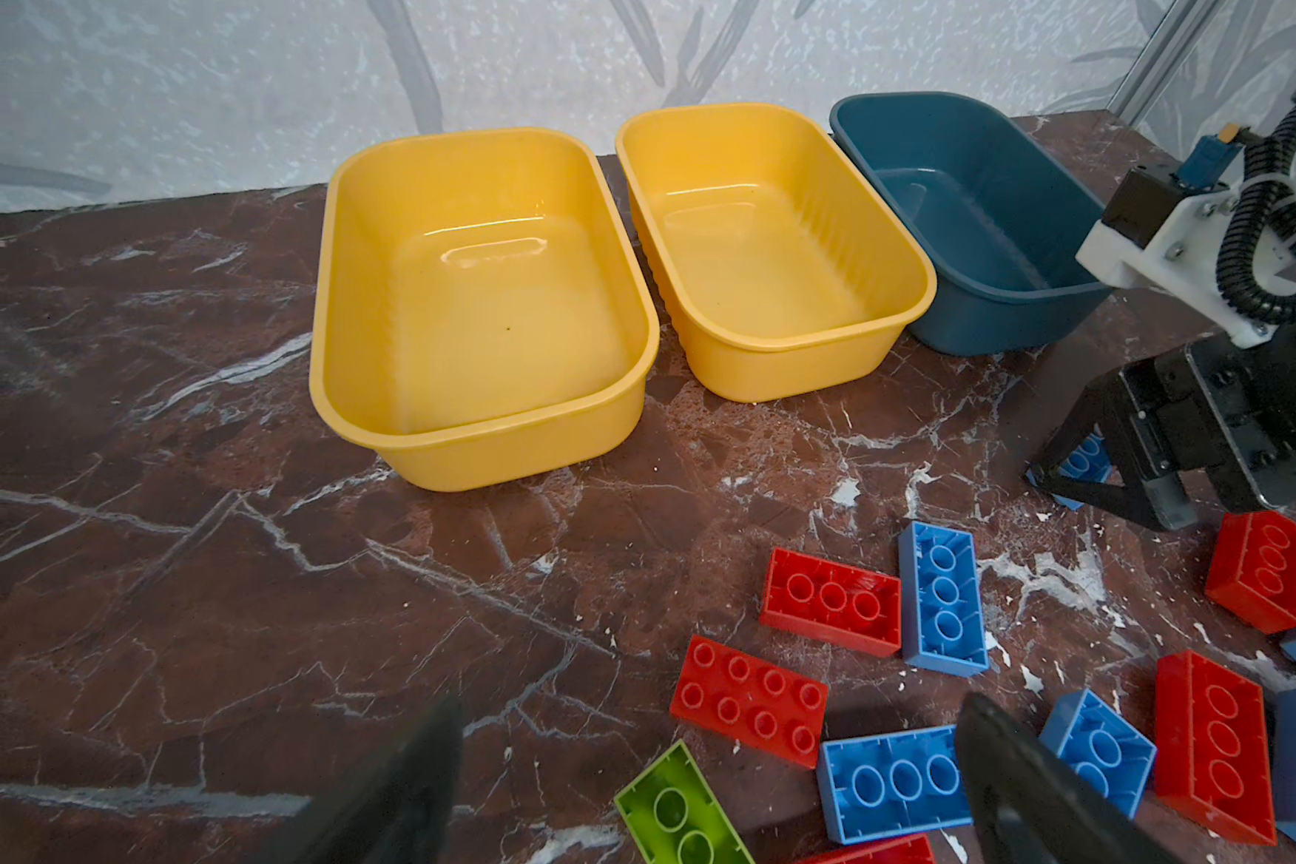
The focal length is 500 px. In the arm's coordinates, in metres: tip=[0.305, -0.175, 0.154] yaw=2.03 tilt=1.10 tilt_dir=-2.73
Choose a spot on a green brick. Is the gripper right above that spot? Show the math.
Green brick: pixel (692, 848)
Going straight down, the gripper lands at: (675, 785)
Error right in the picture ≈ 0.008 m
Error up in the picture ≈ -0.018 m
Picture right, in the arm's axes = (cos(yaw), sin(yaw)) = (cos(2.03), sin(2.03)) = (-0.443, 0.896)
Picture up, in the arm's axes = (-sin(yaw), cos(yaw)) = (-0.896, -0.443)
Move = error right × picture right + error up × picture up = 0.008 × (-0.443, 0.896) + (-0.018) × (-0.896, -0.443) = (0.013, 0.015) m
Target = tip + move = (0.305, -0.175) + (0.013, 0.015) = (0.318, -0.160) m
Distance to move = √(0.013² + 0.015²) = 0.01985 m
Lined up (within 0.02 m)? 0.01985 < 0.02, so yes
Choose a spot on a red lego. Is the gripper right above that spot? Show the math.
Red lego: pixel (1210, 726)
Going straight down, the gripper lands at: (675, 785)
Error right in the picture ≈ 0.242 m
Error up in the picture ≈ 0.020 m
Picture right, in the arm's axes = (cos(yaw), sin(yaw)) = (cos(2.03), sin(2.03)) = (-0.443, 0.896)
Picture up, in the arm's axes = (-sin(yaw), cos(yaw)) = (-0.896, -0.443)
Move = error right × picture right + error up × picture up = 0.242 × (-0.443, 0.896) + 0.020 × (-0.896, -0.443) = (-0.125, 0.208) m
Target = tip + move = (0.305, -0.175) + (-0.125, 0.208) = (0.180, 0.033) m
Distance to move = √((-0.125)² + 0.208²) = 0.243 m
Lined up (within 0.02 m)? 0.243 ≥ 0.02, so no
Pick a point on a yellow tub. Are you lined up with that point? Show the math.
Yellow tub: pixel (485, 343)
Going straight down, the gripper lands at: (675, 785)
Error right in the picture ≈ -0.130 m
Error up in the picture ≈ 0.229 m
Picture right, in the arm's axes = (cos(yaw), sin(yaw)) = (cos(2.03), sin(2.03)) = (-0.443, 0.896)
Picture up, in the arm's axes = (-sin(yaw), cos(yaw)) = (-0.896, -0.443)
Move = error right × picture right + error up × picture up = -0.130 × (-0.443, 0.896) + 0.229 × (-0.896, -0.443) = (-0.148, -0.218) m
Target = tip + move = (0.305, -0.175) + (-0.148, -0.218) = (0.157, -0.393) m
Distance to move = √((-0.148)² + (-0.218)²) = 0.263 m
Lined up (within 0.02 m)? 0.263 ≥ 0.02, so no
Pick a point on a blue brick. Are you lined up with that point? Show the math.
Blue brick: pixel (944, 636)
Going straight down, the gripper lands at: (675, 785)
Error right in the picture ≈ 0.131 m
Error up in the picture ≈ 0.058 m
Picture right, in the arm's axes = (cos(yaw), sin(yaw)) = (cos(2.03), sin(2.03)) = (-0.443, 0.896)
Picture up, in the arm's axes = (-sin(yaw), cos(yaw)) = (-0.896, -0.443)
Move = error right × picture right + error up × picture up = 0.131 × (-0.443, 0.896) + 0.058 × (-0.896, -0.443) = (-0.110, 0.092) m
Target = tip + move = (0.305, -0.175) + (-0.110, 0.092) = (0.195, -0.083) m
Distance to move = √((-0.110)² + 0.092²) = 0.143 m
Lined up (within 0.02 m)? 0.143 ≥ 0.02, so no
